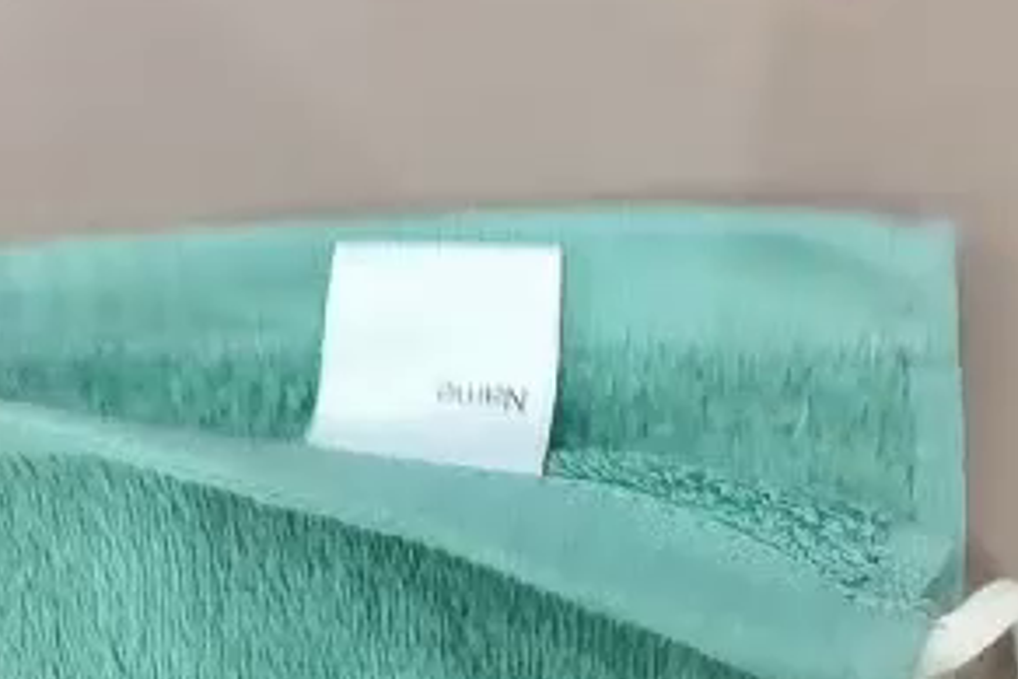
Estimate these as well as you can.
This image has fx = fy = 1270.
**Question:** Determine whether the small white label is wider than 20 mm. (Y/N)
**Answer:** Y.

**Question:** Give me the range from the camera to the small white label. [mm] Leave out the unit.
**Answer:** 168

